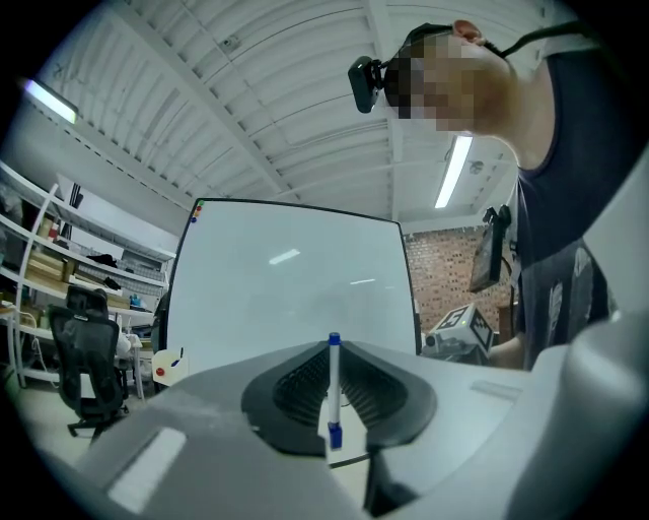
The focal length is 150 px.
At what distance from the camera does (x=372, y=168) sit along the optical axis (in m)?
1.63

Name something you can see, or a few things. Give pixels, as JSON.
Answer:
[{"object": "blue cap", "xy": [336, 437]}]

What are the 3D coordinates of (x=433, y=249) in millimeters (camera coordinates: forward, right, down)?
(2261, 1744, -227)

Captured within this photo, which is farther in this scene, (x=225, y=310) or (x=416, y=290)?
(x=416, y=290)

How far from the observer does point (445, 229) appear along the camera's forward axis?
7.317 ft

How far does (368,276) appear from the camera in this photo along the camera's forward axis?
2.378 feet

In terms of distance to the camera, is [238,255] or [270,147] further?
[270,147]

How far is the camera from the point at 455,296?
1942 millimetres

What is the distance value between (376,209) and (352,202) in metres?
0.50

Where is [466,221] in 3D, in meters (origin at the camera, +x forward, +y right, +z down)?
(2.104, 2.427, -0.723)

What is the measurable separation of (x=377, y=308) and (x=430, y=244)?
226.3 cm

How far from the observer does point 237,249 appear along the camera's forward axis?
1.963 feet

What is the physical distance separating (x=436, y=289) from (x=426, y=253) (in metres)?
0.62

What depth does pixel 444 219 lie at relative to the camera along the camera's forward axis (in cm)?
226.7

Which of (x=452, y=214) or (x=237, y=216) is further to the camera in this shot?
(x=452, y=214)

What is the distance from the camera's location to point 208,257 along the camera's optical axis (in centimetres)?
55.1

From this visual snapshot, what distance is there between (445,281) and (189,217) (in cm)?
296.6

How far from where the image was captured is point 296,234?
695 millimetres
